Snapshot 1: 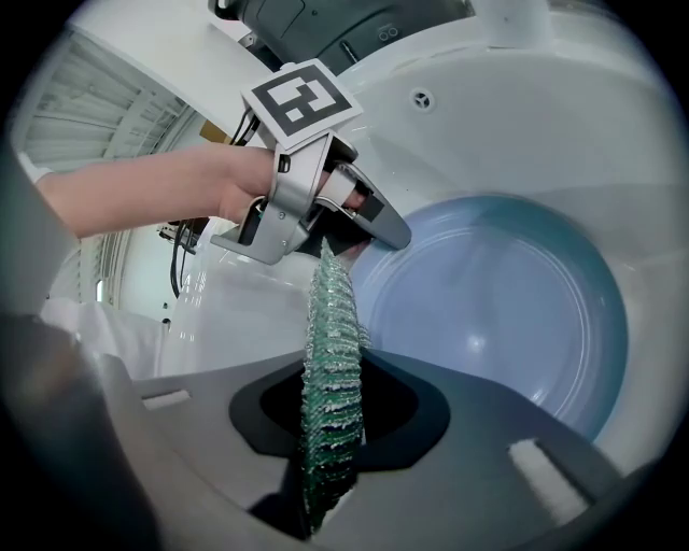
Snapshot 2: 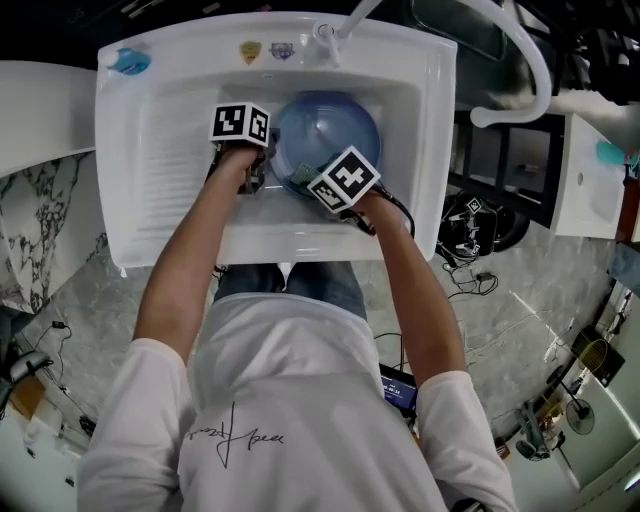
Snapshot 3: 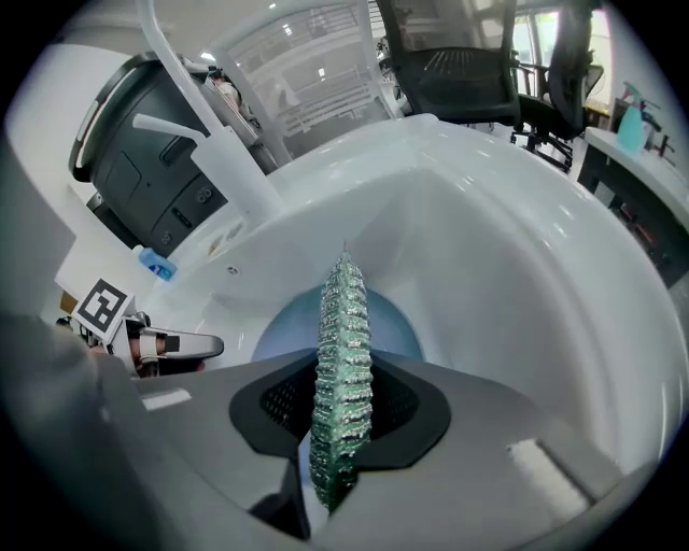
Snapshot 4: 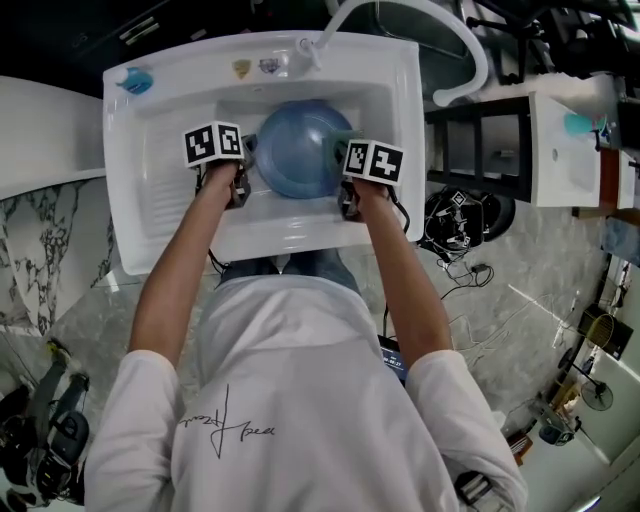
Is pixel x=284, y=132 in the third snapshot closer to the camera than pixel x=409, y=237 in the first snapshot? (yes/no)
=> No.
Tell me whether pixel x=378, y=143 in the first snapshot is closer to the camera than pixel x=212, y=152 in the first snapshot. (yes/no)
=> No.
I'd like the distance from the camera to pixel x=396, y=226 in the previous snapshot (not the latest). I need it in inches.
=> Around 7.1 in.
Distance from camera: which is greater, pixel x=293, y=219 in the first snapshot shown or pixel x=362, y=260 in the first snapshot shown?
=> Pixel x=362, y=260 in the first snapshot shown.
